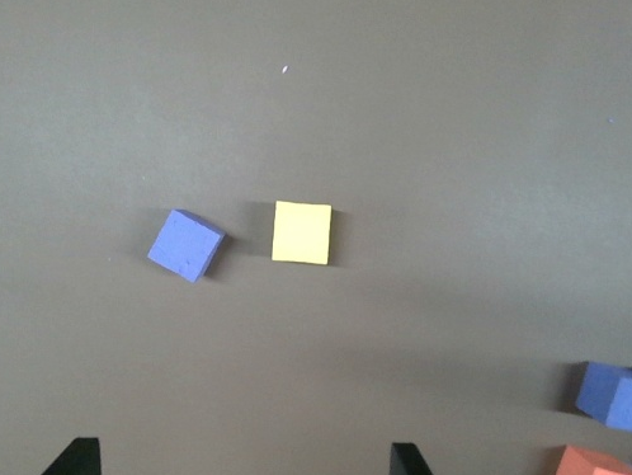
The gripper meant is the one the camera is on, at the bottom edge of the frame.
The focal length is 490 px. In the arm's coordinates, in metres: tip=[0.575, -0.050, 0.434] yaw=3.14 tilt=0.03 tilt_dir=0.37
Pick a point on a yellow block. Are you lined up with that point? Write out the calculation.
Yellow block: pixel (302, 222)
Spot straight below the gripper: (279, 297)
Gap right in the picture ≈ 0.028 m
Gap up in the picture ≈ 0.088 m
Picture right, in the arm's axes = (cos(yaw), sin(yaw)) = (cos(3.14), sin(3.14)) = (-1.000, 0.002)
Picture up, in the arm's axes = (-sin(yaw), cos(yaw)) = (-0.002, -1.000)
Move = gap right · picture right + gap up · picture up = 0.028 · (-1.000, 0.002) + 0.088 · (-0.002, -1.000) = (-0.028, -0.088) m
Target = tip + move = (0.575, -0.050) + (-0.028, -0.088) = (0.547, -0.138) m
Distance to move = √((-0.028)² + (-0.088)²) = 0.092 m
Lined up (within 0.02 m)? 0.092 ≥ 0.02, so no
